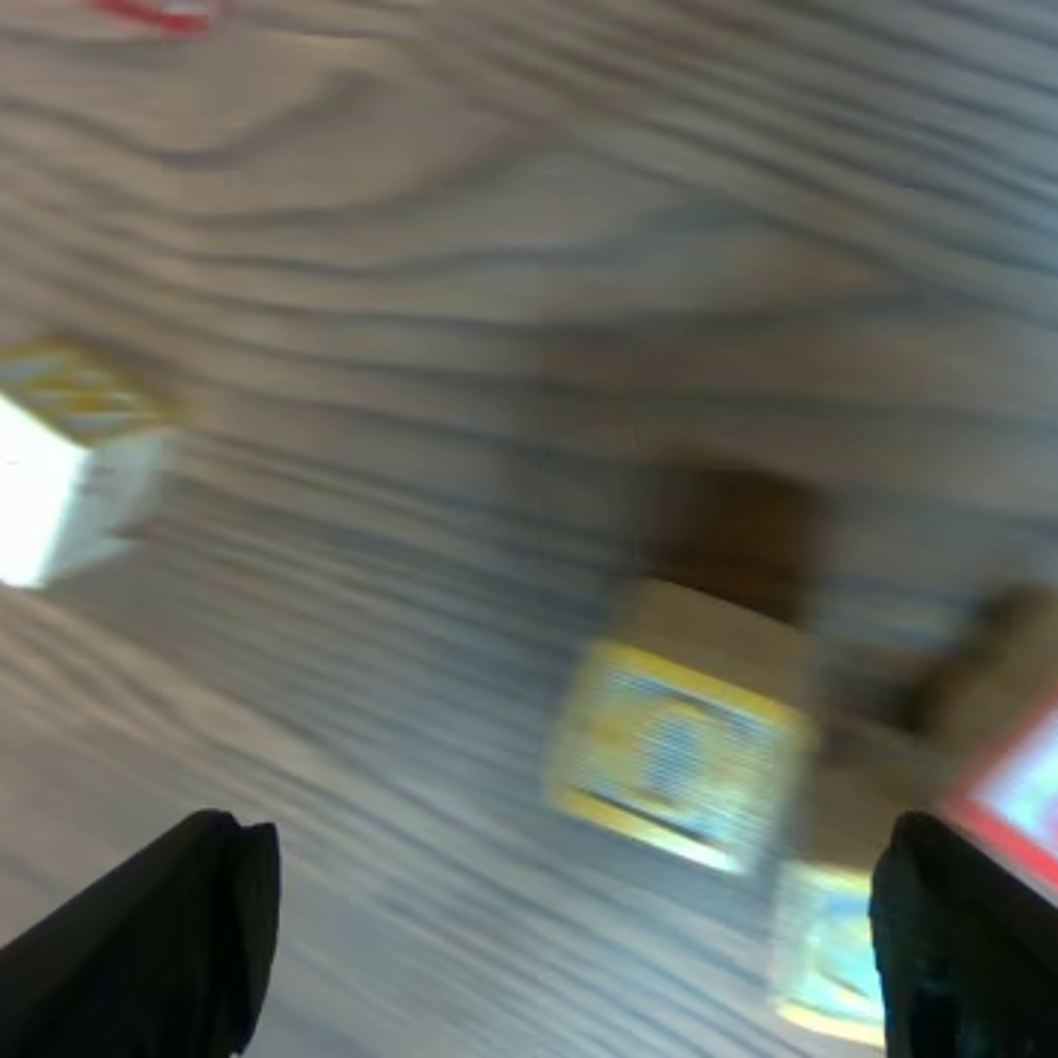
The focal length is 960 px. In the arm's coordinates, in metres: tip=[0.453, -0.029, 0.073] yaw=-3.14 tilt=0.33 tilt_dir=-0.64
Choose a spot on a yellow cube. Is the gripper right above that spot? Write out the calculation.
Yellow cube: at (683, 733)
Going straight down, the gripper lands at: (620, 682)
Gap right in the picture ~ 0.010 m
Gap up in the picture ~ -0.007 m
Picture right, in the arm's axes = (cos(yaw), sin(yaw)) = (cos(-3.14), sin(-3.14)) = (-1.000, -0.002)
Picture up, in the arm's axes = (-sin(yaw), cos(yaw)) = (0.002, -1.000)
Move = gap right * picture right + gap up * picture up = 0.010 * (-1.000, -0.002) + (-0.007) * (0.002, -1.000) = (-0.010, 0.007) m
Goal = tip + move = (0.453, -0.029) + (-0.010, 0.007) = (0.443, -0.022) m
Distance to move = sqrt((-0.010)**2 + 0.007**2) = 0.012 m
Lined up (within 0.02 m)? 0.012 < 0.02, so yes
